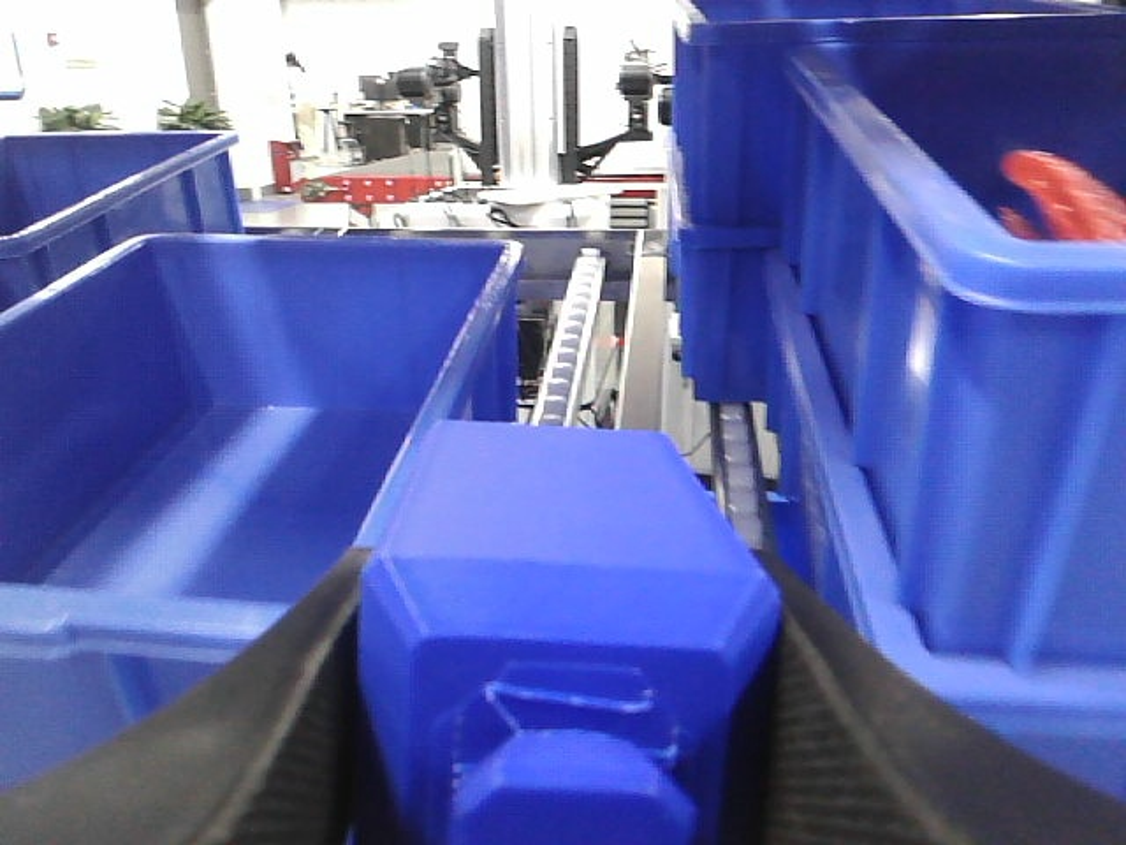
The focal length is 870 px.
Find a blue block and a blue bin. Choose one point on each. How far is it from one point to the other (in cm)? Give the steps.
Blue block: at (560, 585), depth ≈ 8.9 cm
Blue bin: at (213, 395), depth ≈ 79.9 cm
Gap across the image ≈ 32.1 cm
Depth gap = 79.9 − 8.9 = 71.0 cm
Distance = √(gap across the image² + depth gap²) = √(32.1² + 71.0²) = 77.9 cm
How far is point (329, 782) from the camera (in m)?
0.088
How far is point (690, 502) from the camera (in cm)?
11.6
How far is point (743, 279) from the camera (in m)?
0.718
